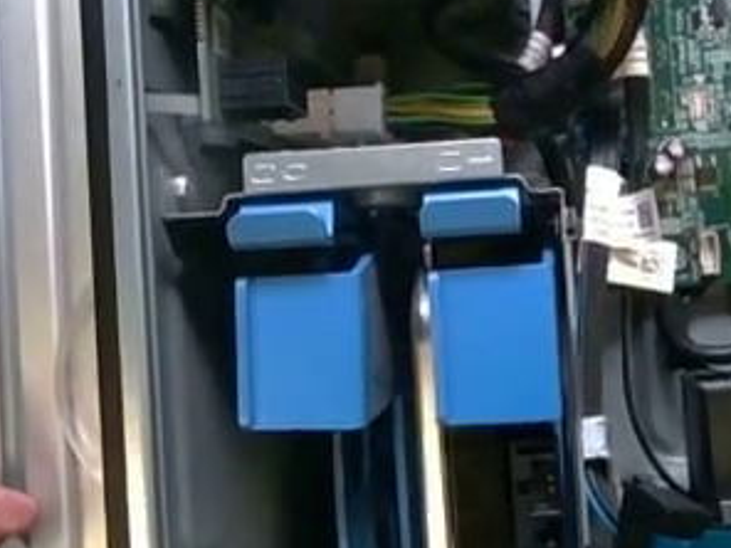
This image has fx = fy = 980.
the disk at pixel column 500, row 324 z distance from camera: 0.164 m
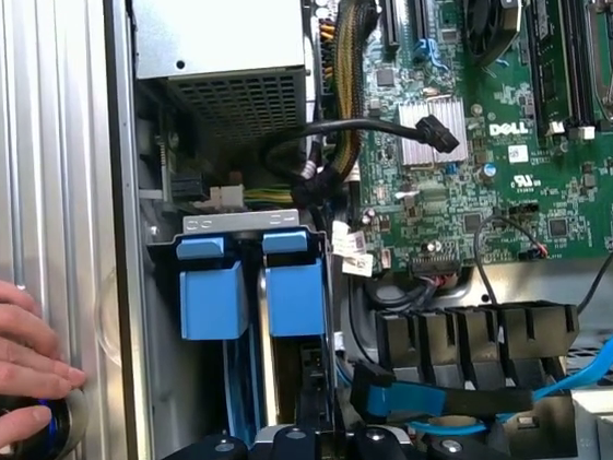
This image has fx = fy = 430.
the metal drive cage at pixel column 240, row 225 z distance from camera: 0.165 m
